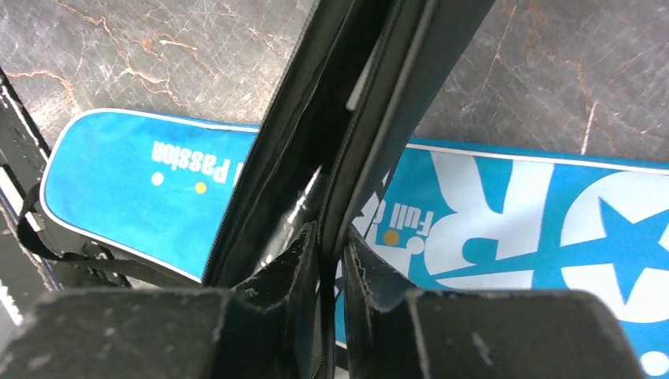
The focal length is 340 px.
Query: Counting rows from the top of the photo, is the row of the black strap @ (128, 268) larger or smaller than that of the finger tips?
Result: larger
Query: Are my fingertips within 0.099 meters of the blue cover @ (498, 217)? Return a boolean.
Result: false
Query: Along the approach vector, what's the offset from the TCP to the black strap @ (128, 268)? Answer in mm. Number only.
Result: 57
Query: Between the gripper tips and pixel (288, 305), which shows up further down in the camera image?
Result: pixel (288, 305)
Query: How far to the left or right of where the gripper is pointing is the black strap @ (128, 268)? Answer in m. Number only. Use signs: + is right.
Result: -0.181
